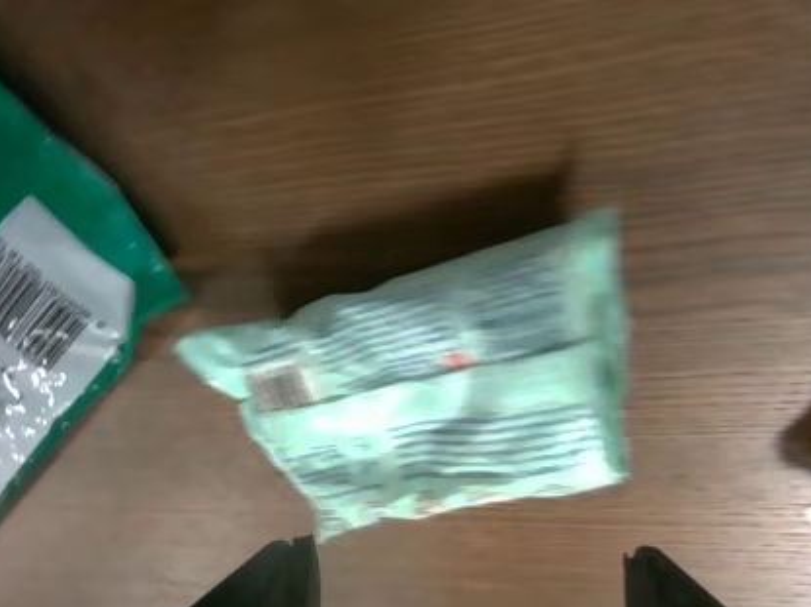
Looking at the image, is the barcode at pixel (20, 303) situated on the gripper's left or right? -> To grasp the barcode at pixel (20, 303), the jaws have to slide left.
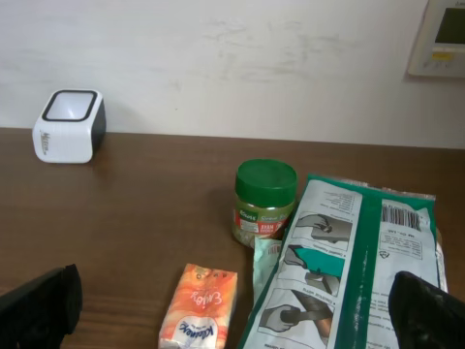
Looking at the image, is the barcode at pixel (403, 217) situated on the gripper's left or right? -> To grasp the barcode at pixel (403, 217), the jaws have to slide right.
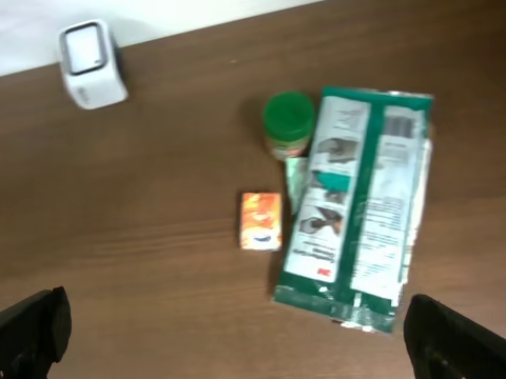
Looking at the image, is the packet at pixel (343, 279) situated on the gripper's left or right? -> To grasp the packet at pixel (343, 279), the jaws have to slide right.
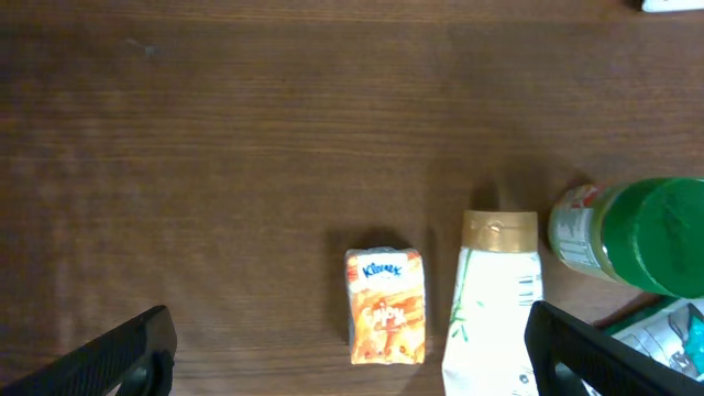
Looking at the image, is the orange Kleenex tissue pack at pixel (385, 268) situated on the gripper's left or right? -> To grasp the orange Kleenex tissue pack at pixel (385, 268), the jaws have to slide right.
